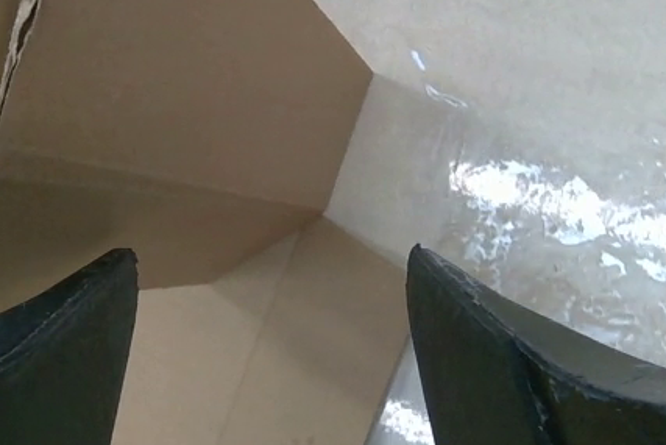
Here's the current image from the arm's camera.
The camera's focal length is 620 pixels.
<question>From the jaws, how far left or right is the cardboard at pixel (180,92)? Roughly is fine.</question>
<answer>left 2 centimetres</answer>
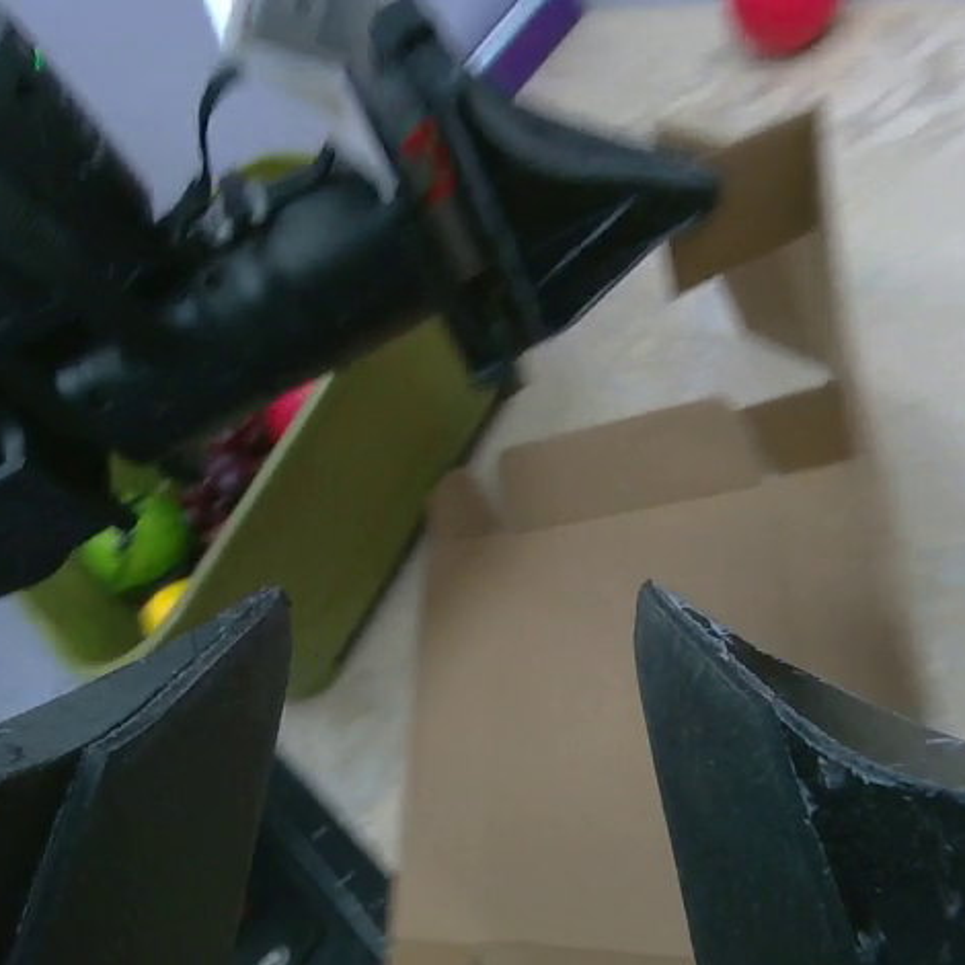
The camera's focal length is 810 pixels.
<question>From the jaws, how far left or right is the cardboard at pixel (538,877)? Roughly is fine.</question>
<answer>right 4 centimetres</answer>
